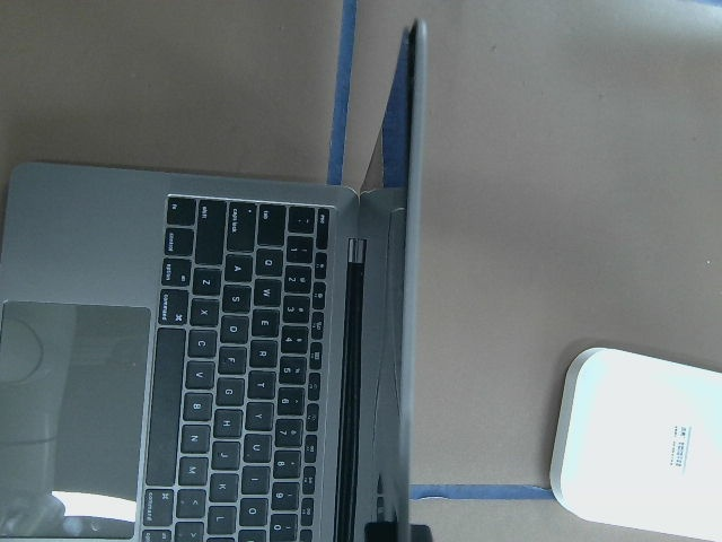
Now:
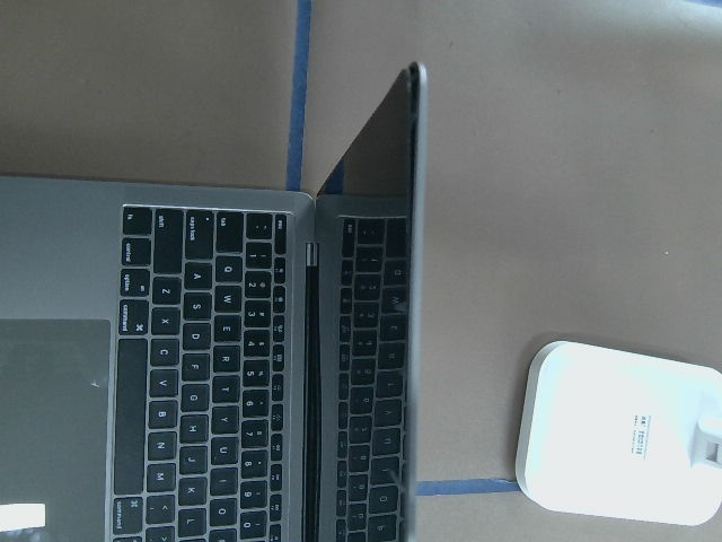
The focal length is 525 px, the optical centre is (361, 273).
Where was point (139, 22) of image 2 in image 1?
[189, 16]
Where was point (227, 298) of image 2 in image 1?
[266, 292]
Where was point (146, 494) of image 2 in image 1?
[177, 486]
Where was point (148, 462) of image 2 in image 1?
[181, 454]
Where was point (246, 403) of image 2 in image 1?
[281, 401]
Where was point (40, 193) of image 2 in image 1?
[86, 181]
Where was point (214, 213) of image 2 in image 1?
[257, 206]
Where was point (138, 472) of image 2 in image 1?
[170, 464]
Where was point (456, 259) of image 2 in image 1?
[494, 260]
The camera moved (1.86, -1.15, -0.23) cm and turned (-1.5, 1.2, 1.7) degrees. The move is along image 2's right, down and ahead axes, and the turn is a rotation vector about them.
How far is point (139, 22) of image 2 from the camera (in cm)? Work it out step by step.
In image 1: (189, 16)
Lens distortion: small
With the camera's turn undone = (189, 16) rotated by (1.5, -1.2, -1.7) degrees = (166, 2)
Shift in x = 166 − 139 = 27 px
Pixels from centre = 166 − 361 = -195 px
Depth = (focal length × move right − pixels from centre × move ahead) ÷ shift = (525 × 1.86 − (-195) × (-0.23)) ÷ 27 = (976.5 − 44.85) ÷ 27 = 931.65 ÷ 27 = 34.5 cm
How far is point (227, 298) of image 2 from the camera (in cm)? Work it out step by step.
In image 1: (266, 292)
Lens distortion: small
With the camera's turn undone = (266, 292) rotated by (1.5, -1.2, -1.7) degrees = (255, 281)
Shift in x = 255 − 227 = 28 px
Pixels from centre = 255 − 361 = -106 px
Depth = (focal length × move right − pixels from centre × move ahead) ÷ shift = (525 × 1.86 − (-106) × (-0.23)) ÷ 28 = (976.5 − 24.38) ÷ 28 = 952.12 ÷ 28 = 34.0 cm
